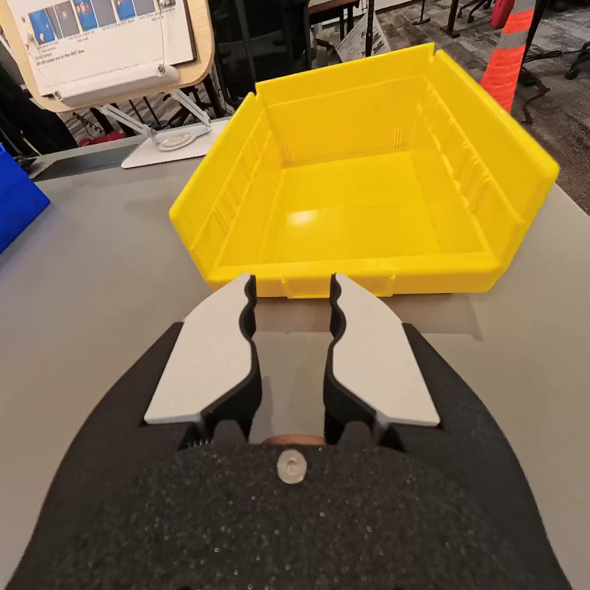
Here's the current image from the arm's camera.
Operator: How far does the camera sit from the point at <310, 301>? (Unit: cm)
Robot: around 22.4 cm
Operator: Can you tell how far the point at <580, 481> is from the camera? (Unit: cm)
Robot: around 12.5 cm
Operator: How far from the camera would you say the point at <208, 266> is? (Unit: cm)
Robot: around 19.4 cm
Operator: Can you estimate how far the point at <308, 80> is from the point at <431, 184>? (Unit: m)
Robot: around 0.203 m
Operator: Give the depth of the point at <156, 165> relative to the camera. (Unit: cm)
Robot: around 50.0 cm
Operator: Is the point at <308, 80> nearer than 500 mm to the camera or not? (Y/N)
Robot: Y
